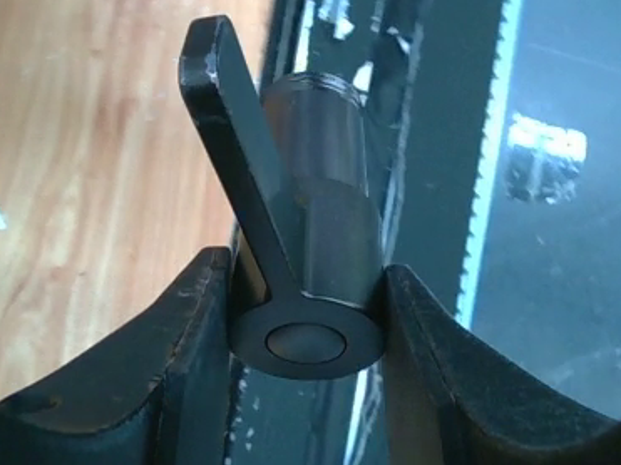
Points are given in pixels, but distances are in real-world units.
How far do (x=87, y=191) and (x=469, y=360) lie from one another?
9.47 inches

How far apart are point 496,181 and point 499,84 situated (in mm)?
54

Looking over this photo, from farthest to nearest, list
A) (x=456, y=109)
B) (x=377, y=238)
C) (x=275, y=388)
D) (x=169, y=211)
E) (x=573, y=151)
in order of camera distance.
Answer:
(x=573, y=151) > (x=456, y=109) > (x=275, y=388) > (x=169, y=211) > (x=377, y=238)

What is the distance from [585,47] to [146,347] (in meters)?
0.40

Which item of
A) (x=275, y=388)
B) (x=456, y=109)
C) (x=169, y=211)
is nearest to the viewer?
(x=169, y=211)

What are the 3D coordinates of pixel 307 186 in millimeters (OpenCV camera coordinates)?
(-1, -9, 136)

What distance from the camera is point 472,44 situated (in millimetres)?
381

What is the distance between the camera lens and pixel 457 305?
0.39 meters

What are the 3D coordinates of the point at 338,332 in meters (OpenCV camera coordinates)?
(0.005, 0.017, 0.129)

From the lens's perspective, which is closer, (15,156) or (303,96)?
(303,96)

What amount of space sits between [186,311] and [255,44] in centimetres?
24.2

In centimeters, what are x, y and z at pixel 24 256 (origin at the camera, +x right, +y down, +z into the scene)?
(-11.5, 0.9, 29.2)

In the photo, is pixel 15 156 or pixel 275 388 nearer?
pixel 15 156

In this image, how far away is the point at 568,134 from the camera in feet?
1.38

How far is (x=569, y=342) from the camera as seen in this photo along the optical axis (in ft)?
1.44

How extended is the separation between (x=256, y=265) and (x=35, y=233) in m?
0.19

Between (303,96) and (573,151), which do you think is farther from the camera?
(573,151)

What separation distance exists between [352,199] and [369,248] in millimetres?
10

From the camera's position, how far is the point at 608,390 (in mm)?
459

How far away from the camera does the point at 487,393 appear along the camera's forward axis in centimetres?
7.9

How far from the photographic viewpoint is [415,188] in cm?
37.4

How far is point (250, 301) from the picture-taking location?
4.95 inches

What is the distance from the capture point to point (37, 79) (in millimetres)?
286
